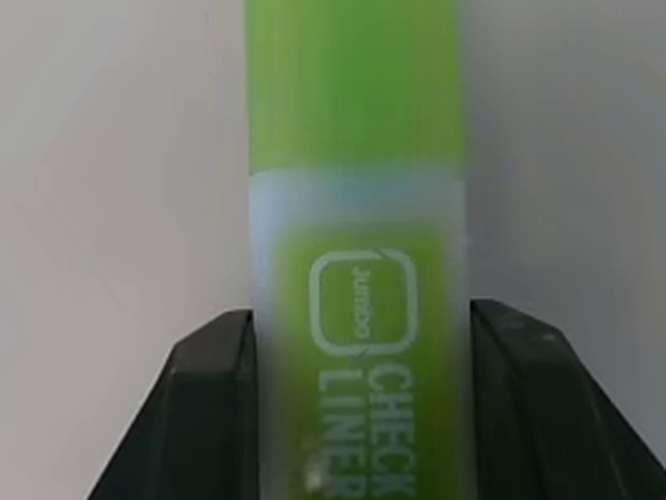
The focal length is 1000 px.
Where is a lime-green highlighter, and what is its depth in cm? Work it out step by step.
Location: (355, 202)
Edges: (258, 318), (464, 308)
Size in the image = √((464 − 258)² + (318 − 308)²) = 206 px
True size ≈ 2.3 cm
Depth = focal length × true size ÷ size in the image = 1000 × 2.3 ÷ 206 = 11.2 cm
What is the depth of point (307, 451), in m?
0.109
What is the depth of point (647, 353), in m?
0.137
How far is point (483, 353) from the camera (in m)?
0.109
